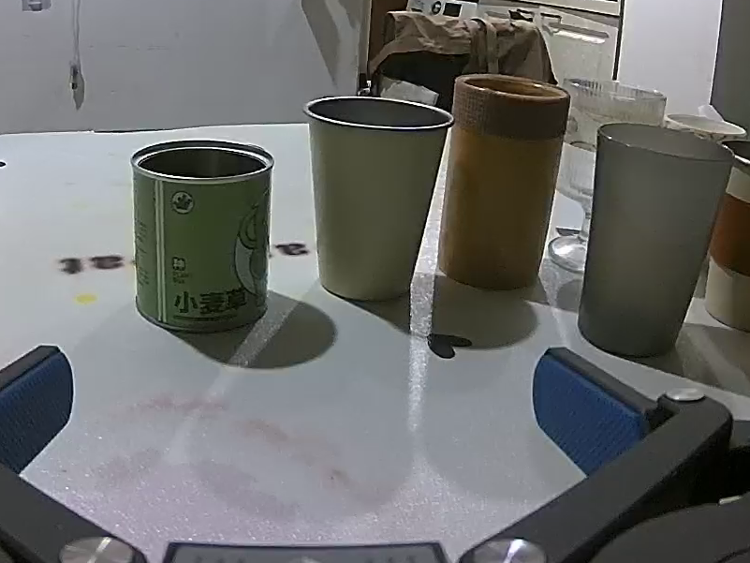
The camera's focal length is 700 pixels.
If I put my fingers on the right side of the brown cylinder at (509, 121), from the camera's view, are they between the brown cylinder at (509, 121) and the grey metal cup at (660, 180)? yes
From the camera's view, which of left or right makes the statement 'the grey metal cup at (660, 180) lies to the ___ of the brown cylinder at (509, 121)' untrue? left
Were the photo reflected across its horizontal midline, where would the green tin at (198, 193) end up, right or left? left
